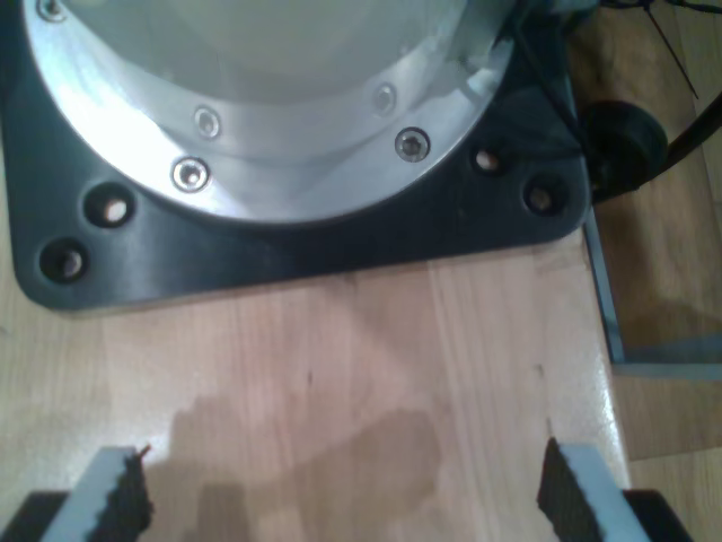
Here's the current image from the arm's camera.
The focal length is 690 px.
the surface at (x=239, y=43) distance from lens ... 8.8 cm
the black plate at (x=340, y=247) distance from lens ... 16.4 cm
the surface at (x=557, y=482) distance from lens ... 11.7 cm
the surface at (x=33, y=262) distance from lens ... 17.0 cm
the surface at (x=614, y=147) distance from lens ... 18.0 cm
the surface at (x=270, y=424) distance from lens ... 17.3 cm
